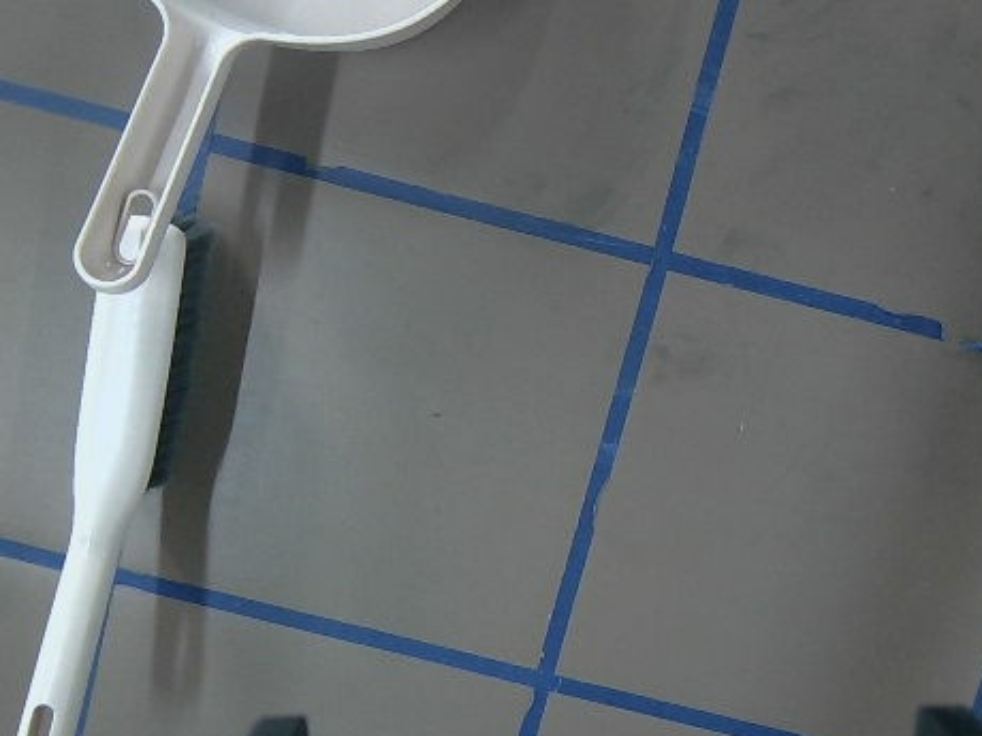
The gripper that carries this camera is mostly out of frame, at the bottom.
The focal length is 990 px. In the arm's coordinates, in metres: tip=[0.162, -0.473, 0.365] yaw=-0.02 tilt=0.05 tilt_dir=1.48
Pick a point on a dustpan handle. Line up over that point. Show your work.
Dustpan handle: pixel (171, 114)
Spot straight below the gripper: (557, 440)
Error right in the picture ≈ -0.169 m
Error up in the picture ≈ 0.160 m
Picture right, in the arm's axes = (cos(yaw), sin(yaw)) = (cos(-0.02), sin(-0.02)) = (1.000, -0.020)
Picture up, in the arm's axes = (-sin(yaw), cos(yaw)) = (0.020, 1.000)
Move = error right × picture right + error up × picture up = -0.169 × (1.000, -0.020) + 0.160 × (0.020, 1.000) = (-0.166, 0.163) m
Target = tip + move = (0.162, -0.473) + (-0.166, 0.163) = (-0.004, -0.310) m
Distance to move = √((-0.166)² + 0.163²) = 0.233 m
Lined up to begin with (within 0.02 m)? 0.233 ≥ 0.02, so no
